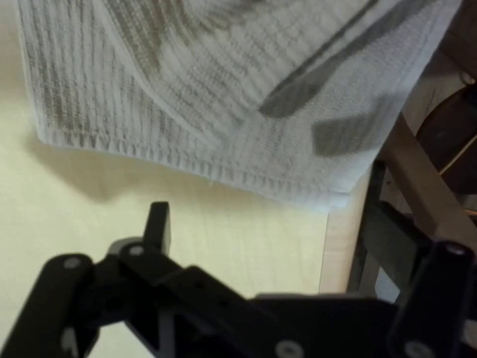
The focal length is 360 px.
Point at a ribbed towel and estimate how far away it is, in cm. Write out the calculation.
Position in the image: (79, 94)
Endpoints: (34, 103), (404, 103)
Span in pixels = 404 - 34 = 370 px
Physical span ~ 22.5 cm
Distance from the camera = focal length * physical span / span in pixels = 360 * 22.5 / 370 = 21.9 cm
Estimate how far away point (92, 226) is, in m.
0.320
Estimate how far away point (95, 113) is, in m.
0.241
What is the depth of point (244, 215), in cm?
27.8
